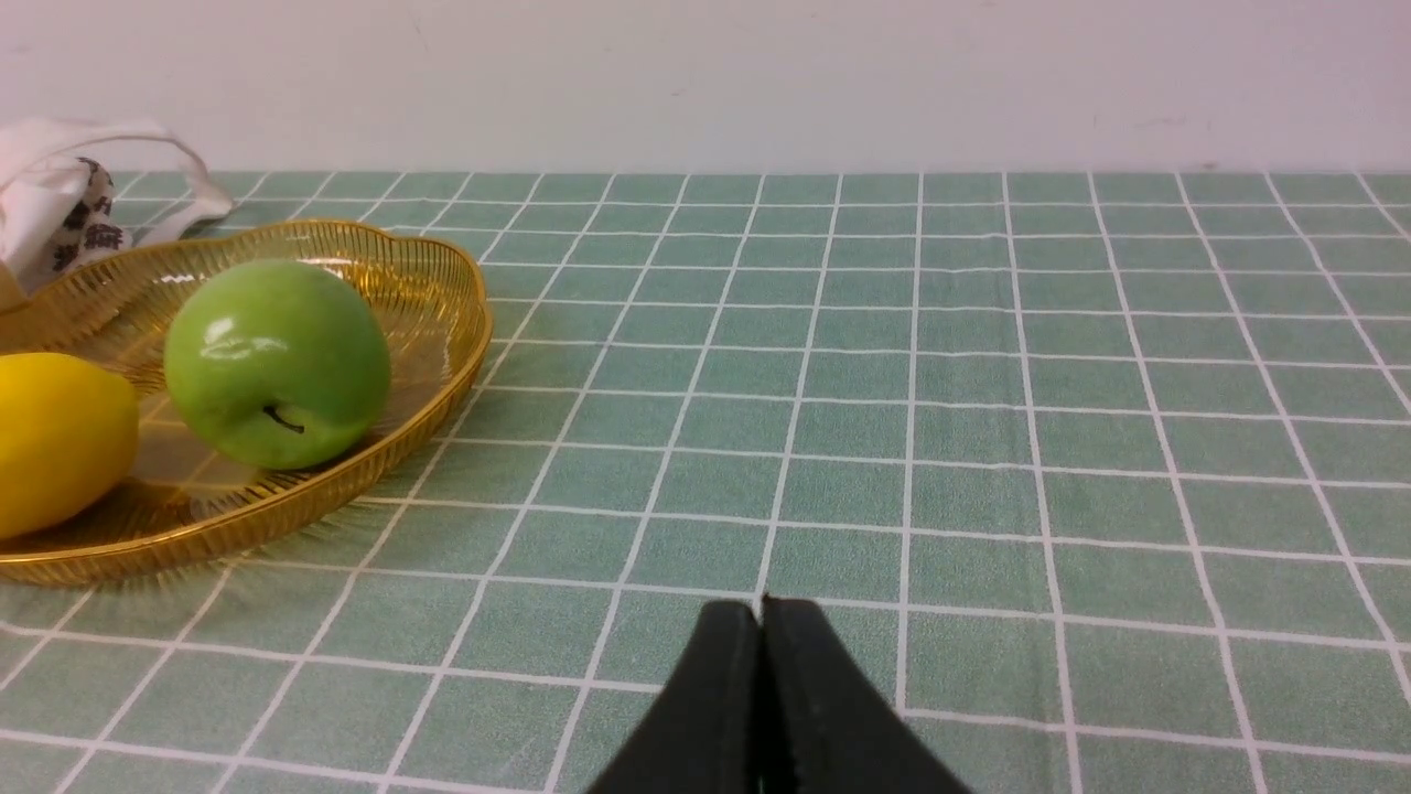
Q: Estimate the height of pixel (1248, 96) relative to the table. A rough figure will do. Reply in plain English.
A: It's 4 cm up.
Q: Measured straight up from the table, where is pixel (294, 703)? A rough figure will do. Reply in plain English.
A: It's 0 cm up.
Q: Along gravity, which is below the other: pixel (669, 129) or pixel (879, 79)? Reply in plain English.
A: It's pixel (669, 129).
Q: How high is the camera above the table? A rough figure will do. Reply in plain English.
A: The camera is at 24 cm.
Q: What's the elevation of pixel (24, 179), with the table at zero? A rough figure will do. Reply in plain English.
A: It's 7 cm up.
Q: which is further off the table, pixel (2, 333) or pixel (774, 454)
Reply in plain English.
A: It's pixel (2, 333).
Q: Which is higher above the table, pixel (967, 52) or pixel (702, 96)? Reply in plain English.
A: Pixel (967, 52) is higher.
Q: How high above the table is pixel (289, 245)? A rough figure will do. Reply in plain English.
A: It's 3 cm up.
